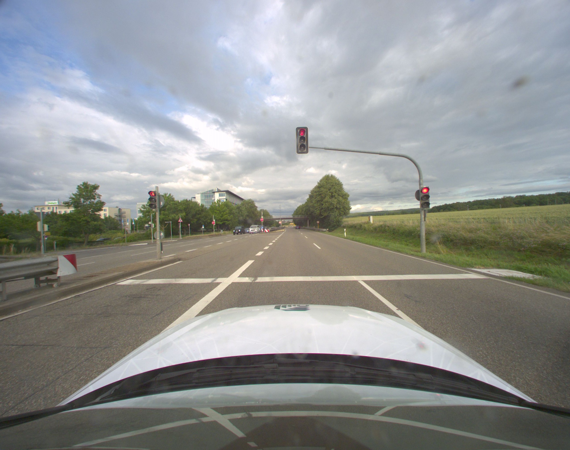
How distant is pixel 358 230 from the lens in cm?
3339

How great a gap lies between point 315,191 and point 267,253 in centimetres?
4405

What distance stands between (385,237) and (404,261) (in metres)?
14.5

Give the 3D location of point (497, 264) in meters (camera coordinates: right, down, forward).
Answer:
(7.60, 1.45, 7.77)

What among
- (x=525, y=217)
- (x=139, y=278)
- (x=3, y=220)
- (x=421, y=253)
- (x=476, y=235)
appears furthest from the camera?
(x=3, y=220)

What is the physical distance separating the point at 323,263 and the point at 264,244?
392 inches

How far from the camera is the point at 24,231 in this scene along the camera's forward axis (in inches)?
1631

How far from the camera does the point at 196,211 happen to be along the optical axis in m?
58.5

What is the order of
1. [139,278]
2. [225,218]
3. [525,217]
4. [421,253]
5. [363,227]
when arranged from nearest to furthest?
[139,278] < [421,253] < [525,217] < [363,227] < [225,218]

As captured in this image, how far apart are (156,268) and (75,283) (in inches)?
103

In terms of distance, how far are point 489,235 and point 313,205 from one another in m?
39.2

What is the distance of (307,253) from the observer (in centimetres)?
1161

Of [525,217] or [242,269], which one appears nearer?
[242,269]

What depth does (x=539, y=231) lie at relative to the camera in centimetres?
927

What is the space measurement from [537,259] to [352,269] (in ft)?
25.3

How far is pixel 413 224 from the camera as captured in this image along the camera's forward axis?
18.9 meters

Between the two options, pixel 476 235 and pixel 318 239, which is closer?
pixel 476 235

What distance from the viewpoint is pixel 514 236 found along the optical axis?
9.97 meters

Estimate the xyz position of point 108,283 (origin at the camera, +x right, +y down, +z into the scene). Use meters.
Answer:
(-5.05, 1.65, 5.98)

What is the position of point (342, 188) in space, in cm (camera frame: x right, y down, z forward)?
(1339, -863, 5330)

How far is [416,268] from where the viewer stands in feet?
23.5

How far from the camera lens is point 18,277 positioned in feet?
14.7

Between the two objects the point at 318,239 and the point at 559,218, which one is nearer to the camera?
the point at 559,218
